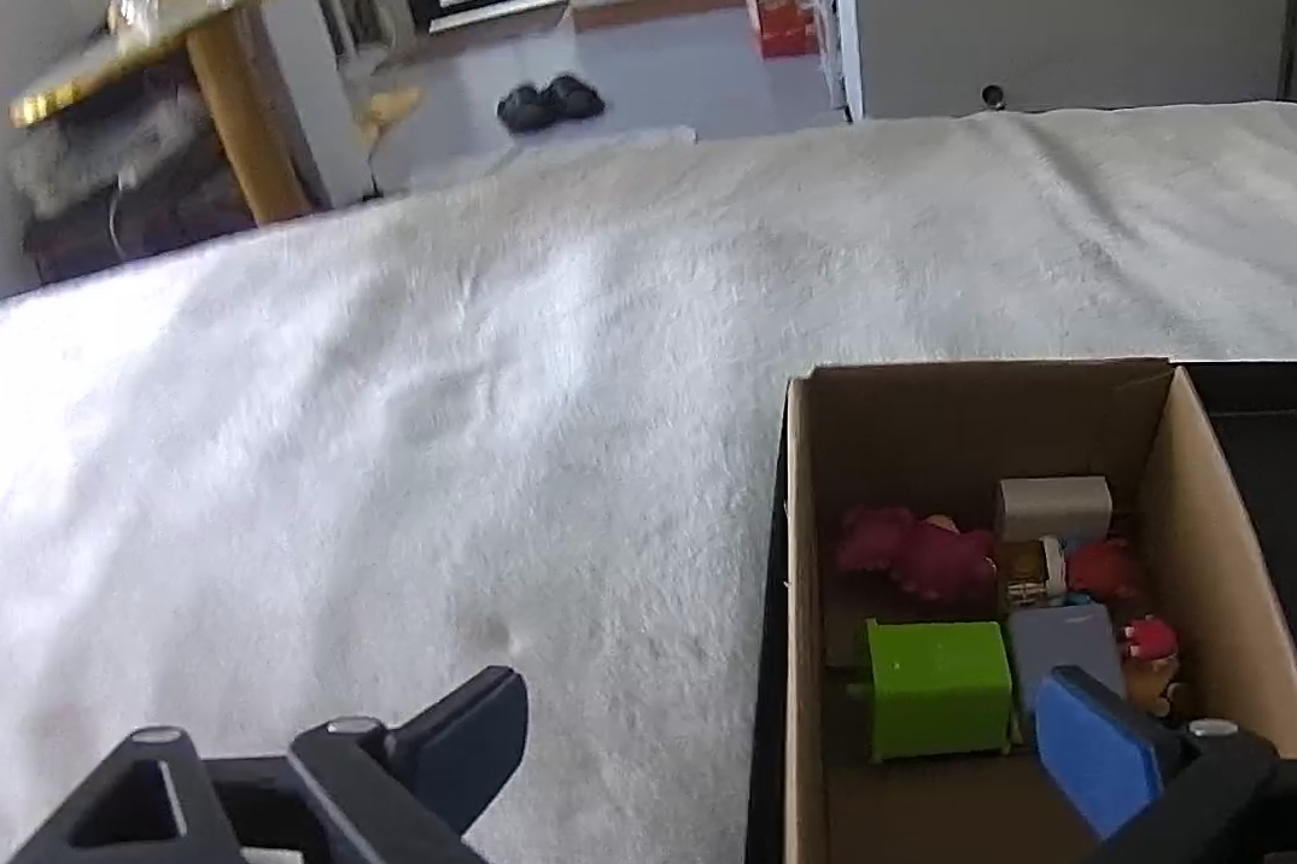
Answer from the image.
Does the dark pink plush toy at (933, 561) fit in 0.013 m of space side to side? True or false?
false
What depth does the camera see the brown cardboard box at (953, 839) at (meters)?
0.269
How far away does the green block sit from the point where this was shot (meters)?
0.269
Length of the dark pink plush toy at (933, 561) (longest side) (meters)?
0.059
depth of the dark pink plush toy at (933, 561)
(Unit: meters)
0.316
